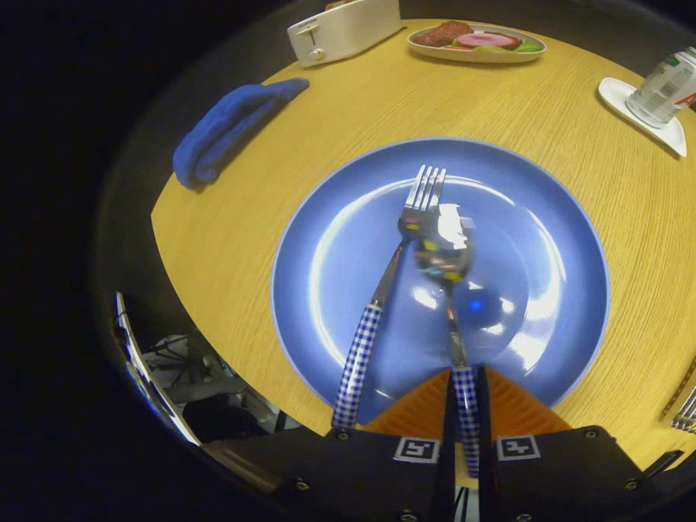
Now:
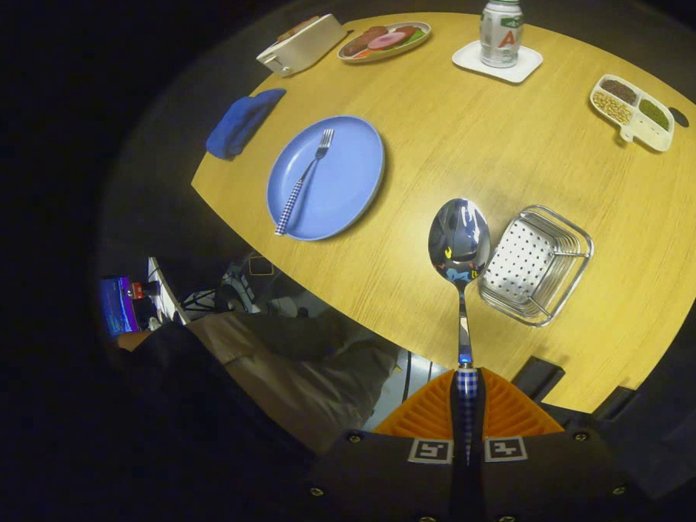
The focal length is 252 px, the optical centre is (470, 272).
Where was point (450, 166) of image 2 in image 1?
[638, 268]
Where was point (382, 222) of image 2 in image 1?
hidden
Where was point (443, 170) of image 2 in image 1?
[631, 273]
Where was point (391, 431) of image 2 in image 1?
on the gripper
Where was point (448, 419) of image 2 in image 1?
on the gripper
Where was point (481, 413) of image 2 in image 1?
on the gripper
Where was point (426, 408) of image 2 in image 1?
on the gripper
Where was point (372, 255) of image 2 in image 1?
hidden
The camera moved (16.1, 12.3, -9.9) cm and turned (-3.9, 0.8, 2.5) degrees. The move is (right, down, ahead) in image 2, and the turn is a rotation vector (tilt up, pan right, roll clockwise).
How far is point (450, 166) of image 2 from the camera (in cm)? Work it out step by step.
Match in image 1: (638, 268)
Lens distortion: too large to triangulate
Depth by eye ≈ 27.8 cm
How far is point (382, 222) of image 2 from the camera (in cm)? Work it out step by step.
Match in image 1: hidden, so can't triangulate
Depth by eye ≈ 28.7 cm
